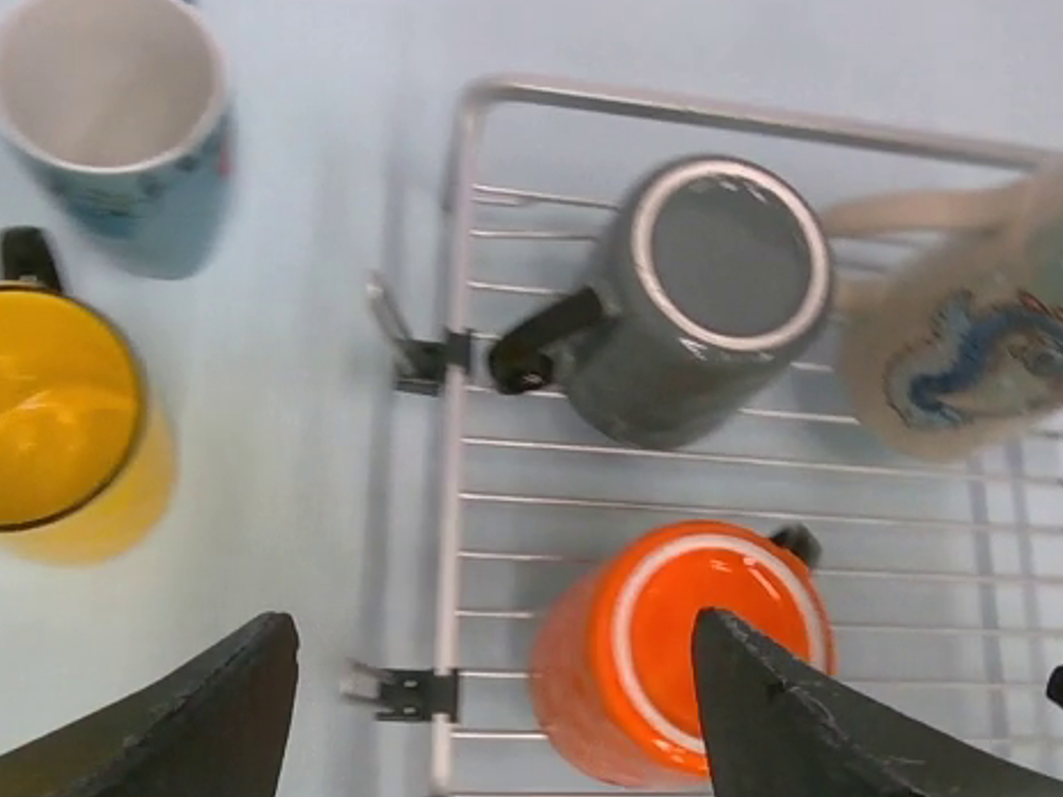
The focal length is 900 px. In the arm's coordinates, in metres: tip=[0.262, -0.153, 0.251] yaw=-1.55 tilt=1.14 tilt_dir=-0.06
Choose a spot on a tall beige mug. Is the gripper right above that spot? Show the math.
Tall beige mug: at (1036, 288)
Spot straight below the gripper: (409, 700)
Offset right in the picture ~ 0.201 m
Offset up in the picture ~ 0.133 m
Picture right, in the arm's axes = (cos(yaw), sin(yaw)) = (cos(-1.55), sin(-1.55)) = (0.021, -1.000)
Picture up, in the arm's axes = (-sin(yaw), cos(yaw)) = (1.000, 0.021)
Move = offset right * picture right + offset up * picture up = 0.201 * (0.021, -1.000) + 0.133 * (1.000, 0.021) = (0.137, -0.198) m
Goal = tip + move = (0.262, -0.153) + (0.137, -0.198) = (0.399, -0.351) m
Distance to move = sqrt(0.137**2 + (-0.198)**2) = 0.241 m
Lined up (within 0.02 m)? 0.241 >= 0.02, so no
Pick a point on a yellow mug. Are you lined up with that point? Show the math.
Yellow mug: at (8, 416)
Spot straight below the gripper: (409, 700)
Offset right in the picture ~ -0.165 m
Offset up in the picture ~ 0.115 m
Picture right, in the arm's axes = (cos(yaw), sin(yaw)) = (cos(-1.55), sin(-1.55)) = (0.021, -1.000)
Picture up, in the arm's axes = (-sin(yaw), cos(yaw)) = (1.000, 0.021)
Move = offset right * picture right + offset up * picture up = -0.165 * (0.021, -1.000) + 0.115 * (1.000, 0.021) = (0.112, 0.167) m
Goal = tip + move = (0.262, -0.153) + (0.112, 0.167) = (0.374, 0.014) m
Distance to move = sqrt(0.112**2 + 0.167**2) = 0.201 m
Lined up (within 0.02 m)? 0.201 >= 0.02, so no
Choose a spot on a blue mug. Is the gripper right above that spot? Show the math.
Blue mug: at (118, 118)
Spot straight below the gripper: (409, 700)
Offset right in the picture ~ -0.128 m
Offset up in the picture ~ 0.242 m
Picture right, in the arm's axes = (cos(yaw), sin(yaw)) = (cos(-1.55), sin(-1.55)) = (0.021, -1.000)
Picture up, in the arm's axes = (-sin(yaw), cos(yaw)) = (1.000, 0.021)
Move = offset right * picture right + offset up * picture up = -0.128 * (0.021, -1.000) + 0.242 * (1.000, 0.021) = (0.239, 0.133) m
Goal = tip + move = (0.262, -0.153) + (0.239, 0.133) = (0.501, -0.020) m
Distance to move = sqrt(0.239**2 + 0.133**2) = 0.274 m
Lined up (within 0.02 m)? 0.274 >= 0.02, so no
